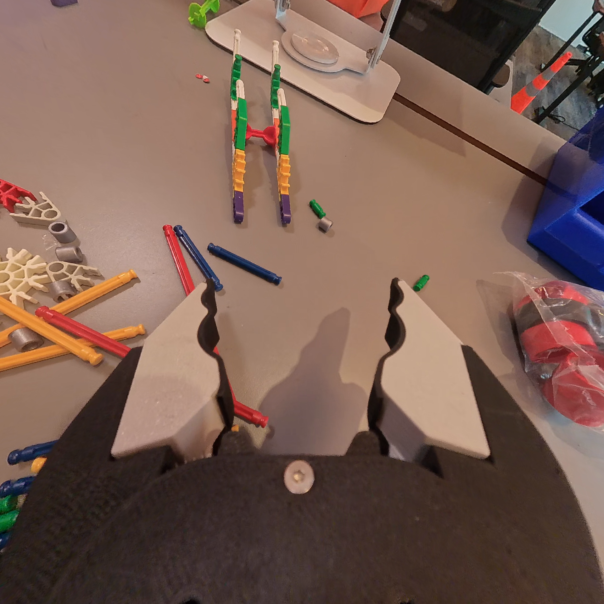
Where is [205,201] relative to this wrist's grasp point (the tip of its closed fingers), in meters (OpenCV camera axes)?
(-0.075, -0.063, 0.043)

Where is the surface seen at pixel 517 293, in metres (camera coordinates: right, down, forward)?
(0.179, -0.007, 0.211)

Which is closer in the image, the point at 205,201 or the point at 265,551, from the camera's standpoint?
the point at 265,551

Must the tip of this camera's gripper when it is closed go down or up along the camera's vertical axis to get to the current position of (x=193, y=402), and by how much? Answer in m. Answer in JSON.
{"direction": "down", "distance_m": 0.041}

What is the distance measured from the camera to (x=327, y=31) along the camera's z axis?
362 millimetres

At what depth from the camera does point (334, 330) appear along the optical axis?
178 millimetres

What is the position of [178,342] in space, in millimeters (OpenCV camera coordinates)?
(-42, 14, 86)

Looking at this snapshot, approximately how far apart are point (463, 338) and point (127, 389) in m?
0.222

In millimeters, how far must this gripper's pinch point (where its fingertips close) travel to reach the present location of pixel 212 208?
99

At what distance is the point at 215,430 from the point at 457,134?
44.2 cm

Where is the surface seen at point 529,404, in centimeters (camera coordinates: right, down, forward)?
(17.3, 7.8, 19.3)

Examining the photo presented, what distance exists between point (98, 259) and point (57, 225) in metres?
0.029

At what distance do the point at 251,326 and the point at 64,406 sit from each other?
9.9 cm

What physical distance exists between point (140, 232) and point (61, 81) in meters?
0.162

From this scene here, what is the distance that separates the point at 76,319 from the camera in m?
0.141

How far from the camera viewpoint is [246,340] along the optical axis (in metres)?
0.160

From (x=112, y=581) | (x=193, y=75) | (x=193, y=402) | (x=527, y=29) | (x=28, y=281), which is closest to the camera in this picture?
(x=112, y=581)

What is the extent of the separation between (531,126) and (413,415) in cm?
58.5

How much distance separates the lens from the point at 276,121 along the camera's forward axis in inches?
9.11

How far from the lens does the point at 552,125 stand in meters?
3.065

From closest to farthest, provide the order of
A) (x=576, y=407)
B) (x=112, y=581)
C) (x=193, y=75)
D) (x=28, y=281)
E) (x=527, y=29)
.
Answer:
(x=112, y=581)
(x=28, y=281)
(x=576, y=407)
(x=193, y=75)
(x=527, y=29)

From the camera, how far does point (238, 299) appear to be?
17.0cm

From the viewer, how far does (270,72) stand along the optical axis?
0.285 metres

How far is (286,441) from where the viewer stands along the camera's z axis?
0.467 ft

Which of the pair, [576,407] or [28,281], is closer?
[28,281]

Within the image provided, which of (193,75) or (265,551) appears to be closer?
(265,551)

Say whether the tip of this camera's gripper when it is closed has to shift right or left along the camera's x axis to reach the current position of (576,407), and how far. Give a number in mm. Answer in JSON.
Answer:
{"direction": "right", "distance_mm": 186}
